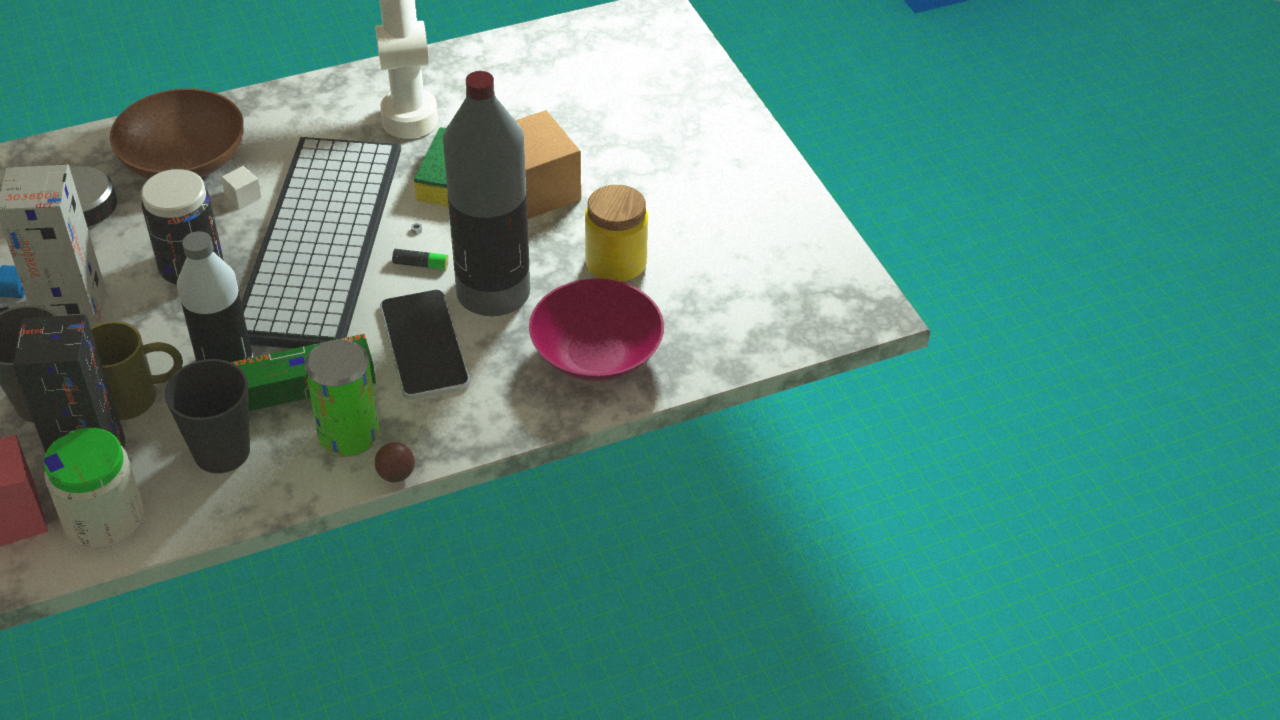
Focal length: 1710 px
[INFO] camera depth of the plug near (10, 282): 2.0 m
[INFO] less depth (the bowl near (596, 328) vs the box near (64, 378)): the box
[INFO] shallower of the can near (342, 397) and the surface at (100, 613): the can near (342, 397)
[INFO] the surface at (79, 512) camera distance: 1.7 m
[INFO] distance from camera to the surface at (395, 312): 2.0 m
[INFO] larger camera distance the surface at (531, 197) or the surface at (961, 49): the surface at (961, 49)
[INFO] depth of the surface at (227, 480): 1.8 m
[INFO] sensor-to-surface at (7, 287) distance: 2.0 m
